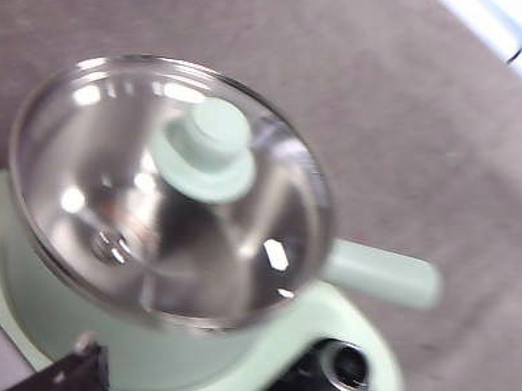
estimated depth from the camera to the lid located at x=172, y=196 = 10.7 inches
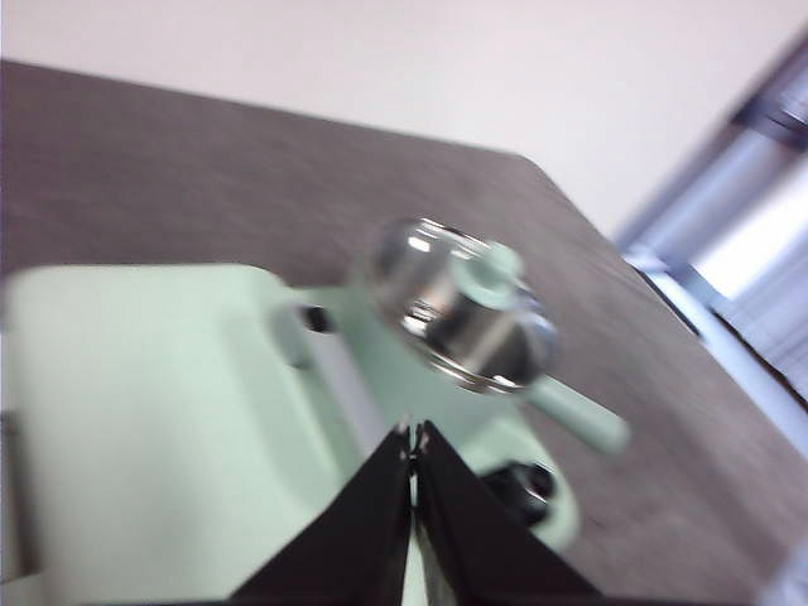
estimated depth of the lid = 15.2 inches
